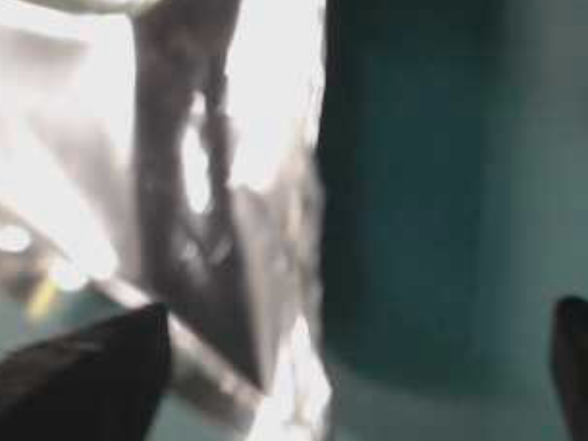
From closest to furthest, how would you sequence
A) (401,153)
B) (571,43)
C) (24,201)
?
1. (571,43)
2. (401,153)
3. (24,201)

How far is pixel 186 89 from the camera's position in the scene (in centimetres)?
26.3

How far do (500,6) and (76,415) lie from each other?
10.8 centimetres

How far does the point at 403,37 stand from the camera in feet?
0.730

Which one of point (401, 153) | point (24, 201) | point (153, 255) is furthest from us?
point (24, 201)

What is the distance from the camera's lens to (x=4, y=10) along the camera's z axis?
0.303 meters

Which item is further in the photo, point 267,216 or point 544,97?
point 267,216

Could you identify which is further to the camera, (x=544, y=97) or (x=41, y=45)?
(x=41, y=45)

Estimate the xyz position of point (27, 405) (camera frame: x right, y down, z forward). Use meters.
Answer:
(-0.025, 0.018, 0.119)

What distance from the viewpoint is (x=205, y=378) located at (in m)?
0.287

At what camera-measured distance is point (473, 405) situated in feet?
0.774

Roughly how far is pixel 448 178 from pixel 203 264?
0.073 meters

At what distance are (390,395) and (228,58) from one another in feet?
0.245

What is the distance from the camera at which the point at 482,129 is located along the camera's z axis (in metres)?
0.216

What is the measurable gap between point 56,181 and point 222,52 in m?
0.079

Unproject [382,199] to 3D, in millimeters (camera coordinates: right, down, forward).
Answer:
(17, -4, 237)

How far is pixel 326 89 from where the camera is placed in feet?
0.785

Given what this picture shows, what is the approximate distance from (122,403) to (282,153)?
9.9cm

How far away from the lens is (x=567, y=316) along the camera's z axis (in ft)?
0.470

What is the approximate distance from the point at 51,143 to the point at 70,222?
20mm

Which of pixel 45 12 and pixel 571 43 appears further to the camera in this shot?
pixel 45 12

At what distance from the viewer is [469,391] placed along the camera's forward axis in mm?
236

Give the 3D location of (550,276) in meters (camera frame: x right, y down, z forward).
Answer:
(0.044, 0.010, 0.214)
